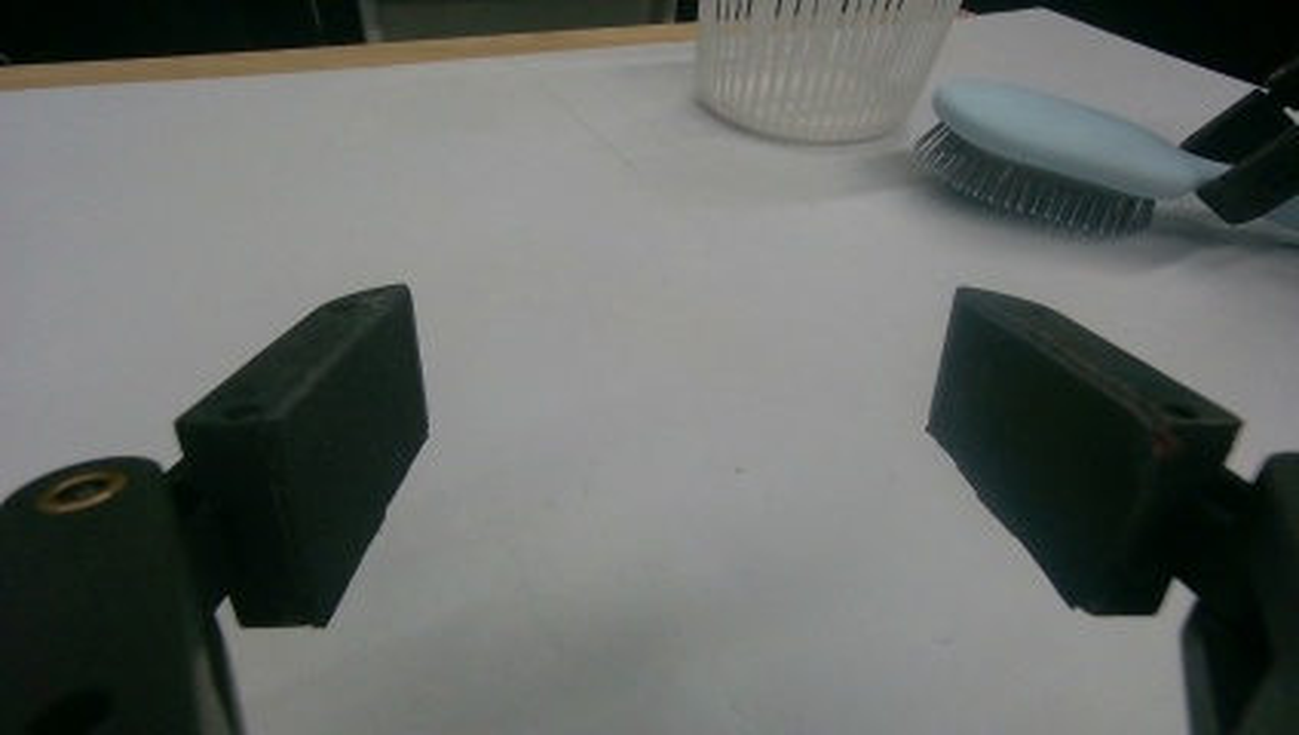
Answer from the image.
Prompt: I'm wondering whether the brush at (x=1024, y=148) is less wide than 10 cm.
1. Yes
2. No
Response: 1.

